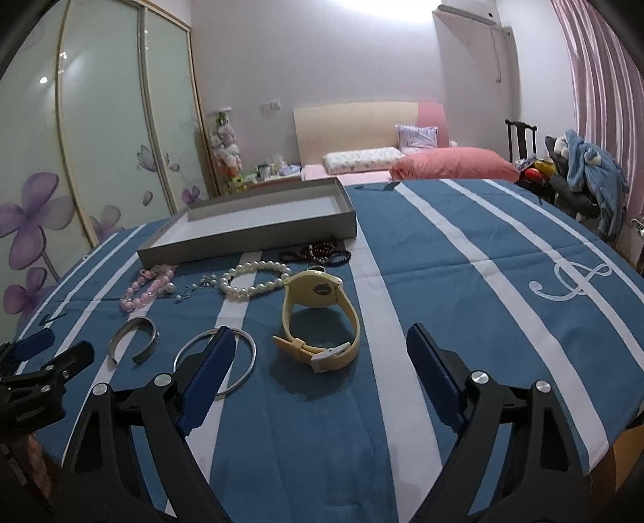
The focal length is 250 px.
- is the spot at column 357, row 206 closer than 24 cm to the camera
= No
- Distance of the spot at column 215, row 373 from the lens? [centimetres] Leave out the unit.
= 8.5
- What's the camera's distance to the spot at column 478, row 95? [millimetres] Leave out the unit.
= 1833
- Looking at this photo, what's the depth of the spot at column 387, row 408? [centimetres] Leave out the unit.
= 12.6
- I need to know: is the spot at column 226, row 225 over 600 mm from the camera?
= No
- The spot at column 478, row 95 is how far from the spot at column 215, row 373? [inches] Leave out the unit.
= 121.2
